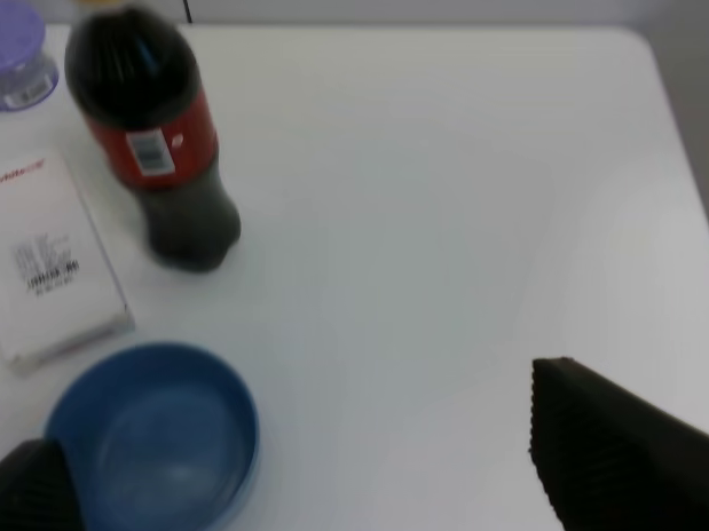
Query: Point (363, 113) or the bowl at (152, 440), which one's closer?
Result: The bowl at (152, 440).
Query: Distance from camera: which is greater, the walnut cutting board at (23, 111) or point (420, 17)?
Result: Not visible.
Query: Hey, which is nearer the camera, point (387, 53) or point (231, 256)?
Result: Point (231, 256).
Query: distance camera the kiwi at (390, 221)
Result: No kiwi in view.
